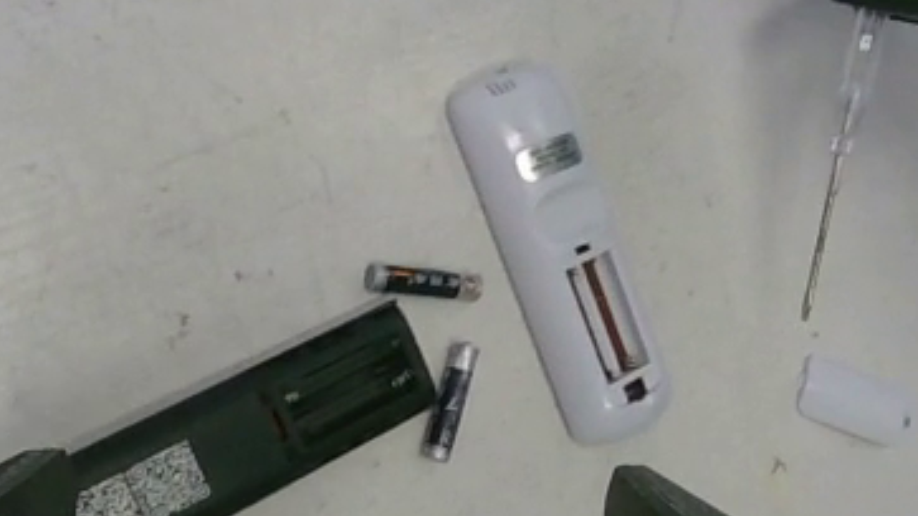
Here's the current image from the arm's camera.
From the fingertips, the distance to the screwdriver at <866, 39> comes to 417 millimeters.
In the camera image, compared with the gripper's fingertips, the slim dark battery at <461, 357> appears higher.
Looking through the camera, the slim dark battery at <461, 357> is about 352 millimeters away.
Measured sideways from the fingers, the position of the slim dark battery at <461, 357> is 35 millimeters right.
